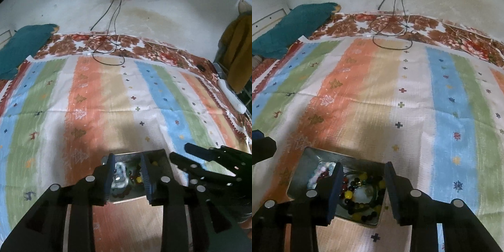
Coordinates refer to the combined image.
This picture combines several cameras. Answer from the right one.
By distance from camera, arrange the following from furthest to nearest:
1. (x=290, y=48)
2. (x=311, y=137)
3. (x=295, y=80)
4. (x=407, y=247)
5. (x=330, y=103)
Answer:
(x=290, y=48) > (x=295, y=80) > (x=330, y=103) > (x=311, y=137) > (x=407, y=247)

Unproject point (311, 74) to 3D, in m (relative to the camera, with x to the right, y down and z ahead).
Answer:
(-0.226, -0.181, 0.432)

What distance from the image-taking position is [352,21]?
0.708 m

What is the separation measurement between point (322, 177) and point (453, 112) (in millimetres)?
337

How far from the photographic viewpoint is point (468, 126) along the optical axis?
30.8 cm

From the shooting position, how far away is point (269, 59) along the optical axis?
1.806ft

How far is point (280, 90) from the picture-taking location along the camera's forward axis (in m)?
0.393

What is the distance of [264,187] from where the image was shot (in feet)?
0.684

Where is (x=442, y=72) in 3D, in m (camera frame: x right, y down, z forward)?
(0.226, -0.186, 0.438)

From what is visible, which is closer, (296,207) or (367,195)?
(296,207)

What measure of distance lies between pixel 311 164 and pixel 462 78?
0.517 metres

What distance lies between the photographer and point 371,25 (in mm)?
662

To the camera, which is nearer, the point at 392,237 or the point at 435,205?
the point at 435,205

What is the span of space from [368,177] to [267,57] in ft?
2.740

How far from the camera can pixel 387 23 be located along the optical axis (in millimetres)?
676

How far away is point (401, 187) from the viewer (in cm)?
8.4

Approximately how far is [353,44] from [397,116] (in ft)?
1.382
